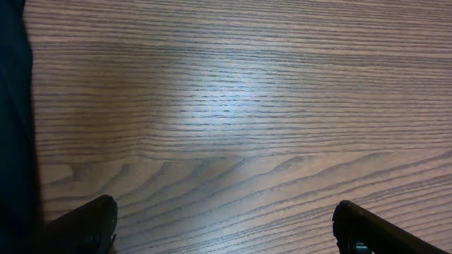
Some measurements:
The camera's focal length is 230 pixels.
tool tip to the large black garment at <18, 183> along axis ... 4.8 cm
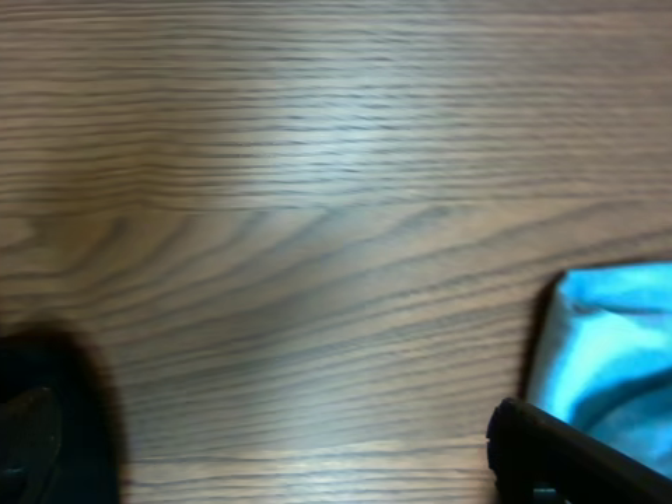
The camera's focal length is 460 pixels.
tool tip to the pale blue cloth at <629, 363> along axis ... 8.9 cm
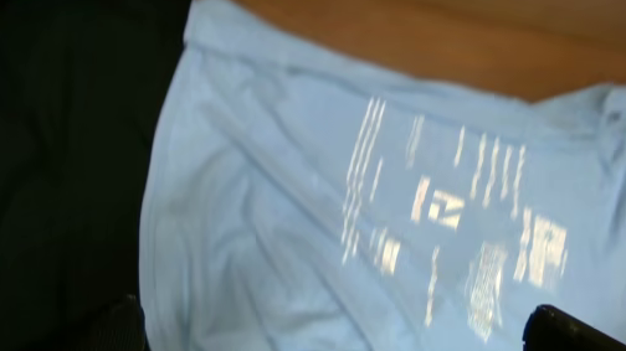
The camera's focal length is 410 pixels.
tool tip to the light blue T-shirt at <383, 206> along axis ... 36.9 cm
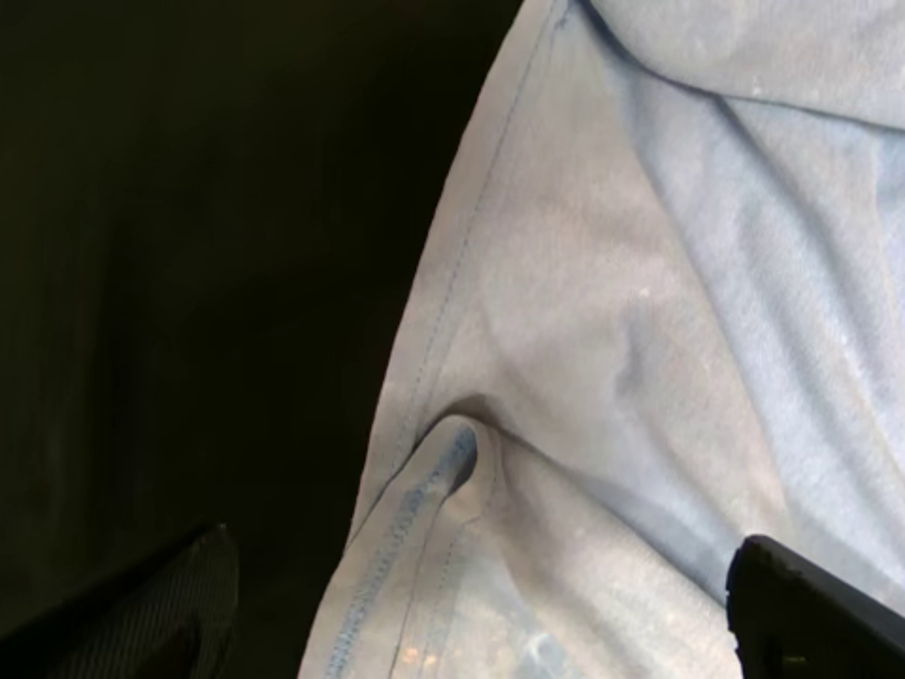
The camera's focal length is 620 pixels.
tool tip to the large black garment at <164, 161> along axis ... 10.4 cm
